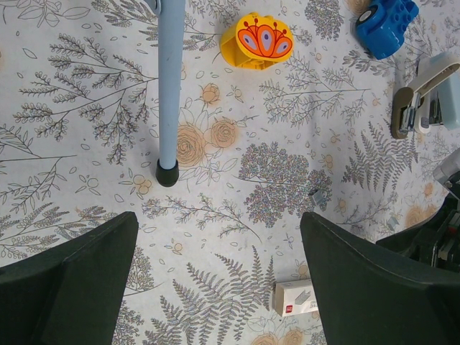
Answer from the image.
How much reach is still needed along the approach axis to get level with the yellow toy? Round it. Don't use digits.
Nineteen centimetres

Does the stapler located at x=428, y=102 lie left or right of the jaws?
Right

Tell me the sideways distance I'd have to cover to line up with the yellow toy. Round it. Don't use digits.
Three centimetres right

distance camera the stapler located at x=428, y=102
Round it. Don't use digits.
Forty-one centimetres

